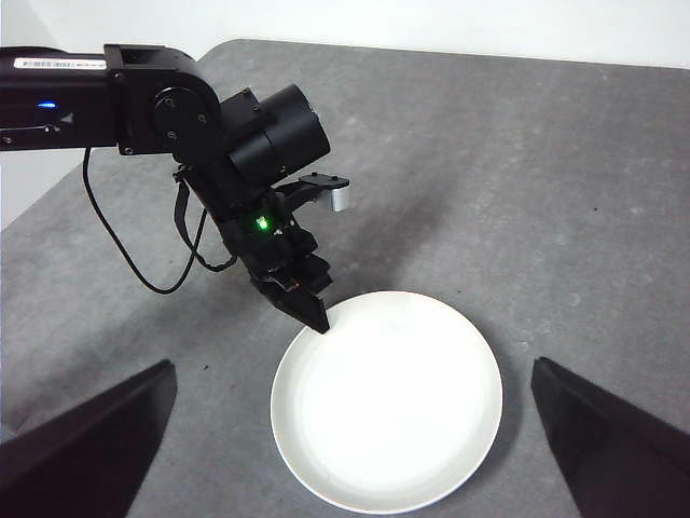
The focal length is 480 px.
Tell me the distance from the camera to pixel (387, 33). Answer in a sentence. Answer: Pixel (387, 33) sits about 83.4 centimeters away.
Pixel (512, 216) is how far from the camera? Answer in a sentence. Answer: The depth is 55.6 centimeters.
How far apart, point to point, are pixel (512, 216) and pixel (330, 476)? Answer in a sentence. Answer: I get 33.8 centimeters.
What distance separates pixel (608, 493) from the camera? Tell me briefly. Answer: Looks like 9.2 centimeters.
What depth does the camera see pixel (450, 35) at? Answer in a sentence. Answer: Its depth is about 78.1 centimeters.
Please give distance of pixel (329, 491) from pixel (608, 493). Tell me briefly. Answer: Close to 34.7 centimeters.
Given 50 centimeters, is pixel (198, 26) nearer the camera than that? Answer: no
